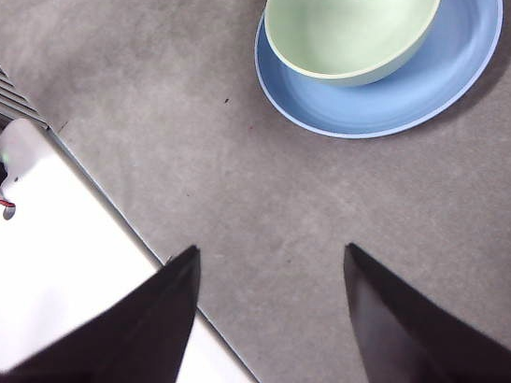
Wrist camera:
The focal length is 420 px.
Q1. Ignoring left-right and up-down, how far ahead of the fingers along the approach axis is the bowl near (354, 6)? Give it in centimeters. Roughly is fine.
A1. About 30 centimeters

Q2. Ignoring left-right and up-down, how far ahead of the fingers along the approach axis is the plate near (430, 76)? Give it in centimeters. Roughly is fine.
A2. About 23 centimeters

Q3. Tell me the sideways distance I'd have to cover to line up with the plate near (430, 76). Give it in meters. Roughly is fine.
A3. Right: 0.13 meters

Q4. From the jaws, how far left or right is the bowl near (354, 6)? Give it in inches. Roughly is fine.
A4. Right: 3 inches

